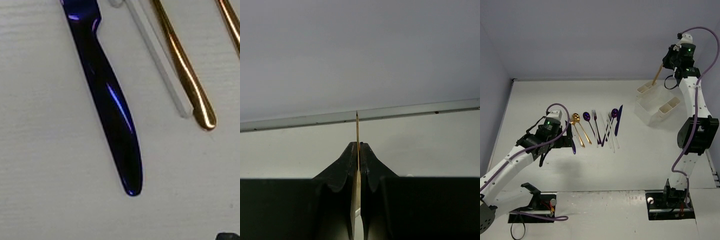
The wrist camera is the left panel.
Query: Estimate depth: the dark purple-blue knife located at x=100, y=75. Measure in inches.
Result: 10.4 in.
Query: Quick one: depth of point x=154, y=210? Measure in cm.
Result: Point x=154, y=210 sits about 27.4 cm away.
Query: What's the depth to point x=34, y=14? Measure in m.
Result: Approximately 0.259 m.
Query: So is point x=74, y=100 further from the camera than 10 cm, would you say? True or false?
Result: True
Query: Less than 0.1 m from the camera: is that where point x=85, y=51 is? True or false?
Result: False
